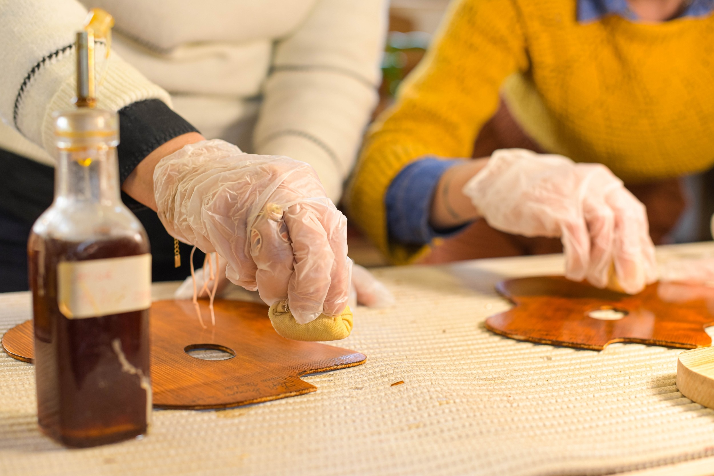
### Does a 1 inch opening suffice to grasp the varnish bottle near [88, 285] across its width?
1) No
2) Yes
1

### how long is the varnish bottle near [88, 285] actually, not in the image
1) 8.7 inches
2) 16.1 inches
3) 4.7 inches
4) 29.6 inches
1

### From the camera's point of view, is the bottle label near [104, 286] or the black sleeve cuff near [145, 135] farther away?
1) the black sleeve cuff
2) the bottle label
1

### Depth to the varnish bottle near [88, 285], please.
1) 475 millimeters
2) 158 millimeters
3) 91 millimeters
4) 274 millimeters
1

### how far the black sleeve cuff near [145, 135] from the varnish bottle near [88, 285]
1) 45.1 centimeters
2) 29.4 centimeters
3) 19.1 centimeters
3

